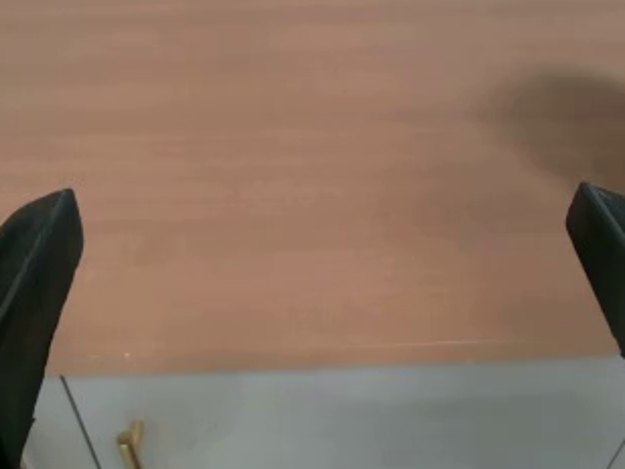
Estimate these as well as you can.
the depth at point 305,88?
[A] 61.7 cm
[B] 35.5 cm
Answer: A
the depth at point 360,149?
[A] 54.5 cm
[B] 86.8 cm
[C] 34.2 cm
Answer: A
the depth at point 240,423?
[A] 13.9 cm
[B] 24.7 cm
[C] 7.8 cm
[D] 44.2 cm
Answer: D
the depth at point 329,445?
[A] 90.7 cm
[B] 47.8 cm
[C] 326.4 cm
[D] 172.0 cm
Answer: B
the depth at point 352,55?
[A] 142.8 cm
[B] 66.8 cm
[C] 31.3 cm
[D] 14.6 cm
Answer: B
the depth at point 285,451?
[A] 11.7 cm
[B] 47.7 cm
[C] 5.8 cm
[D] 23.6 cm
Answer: B
